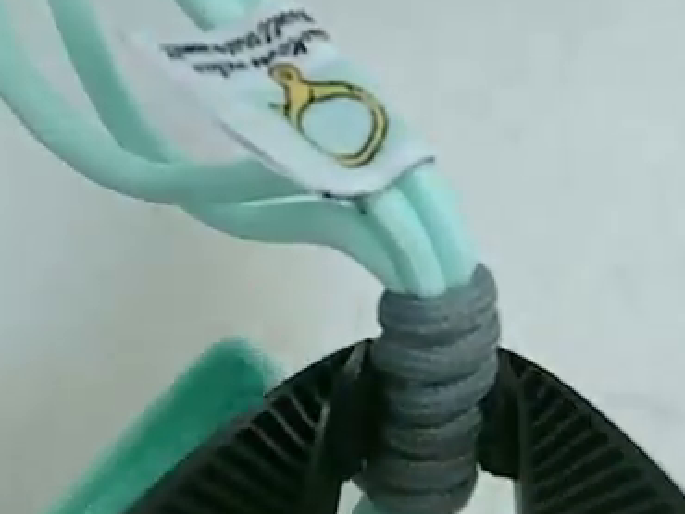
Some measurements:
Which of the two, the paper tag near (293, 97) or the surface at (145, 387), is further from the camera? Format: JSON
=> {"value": "surface at (145, 387)"}
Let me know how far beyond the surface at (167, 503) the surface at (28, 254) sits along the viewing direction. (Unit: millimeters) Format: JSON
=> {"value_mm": 293}
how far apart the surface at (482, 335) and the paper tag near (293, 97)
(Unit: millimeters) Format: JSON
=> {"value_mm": 44}
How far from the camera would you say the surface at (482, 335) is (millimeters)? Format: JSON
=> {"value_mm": 124}
